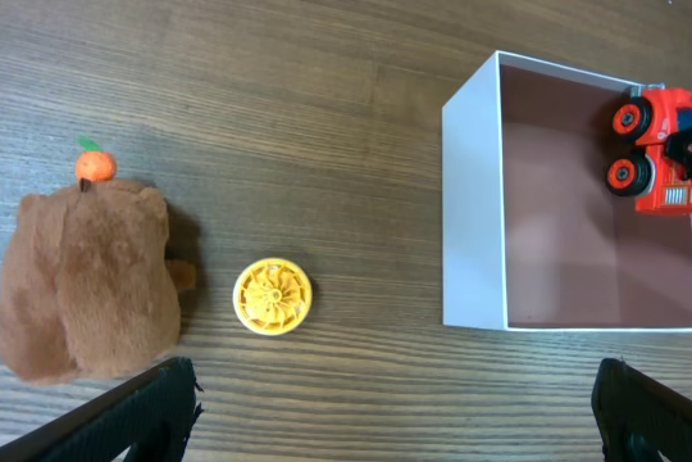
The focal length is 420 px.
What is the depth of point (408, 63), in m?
0.369
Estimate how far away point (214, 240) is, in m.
0.294
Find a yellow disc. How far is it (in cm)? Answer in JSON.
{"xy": [272, 288], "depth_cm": 27.5}
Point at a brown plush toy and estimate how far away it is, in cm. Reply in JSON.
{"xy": [92, 282], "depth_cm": 19.7}
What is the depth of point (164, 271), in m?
0.234
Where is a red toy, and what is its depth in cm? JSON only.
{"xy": [661, 109], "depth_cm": 31.0}
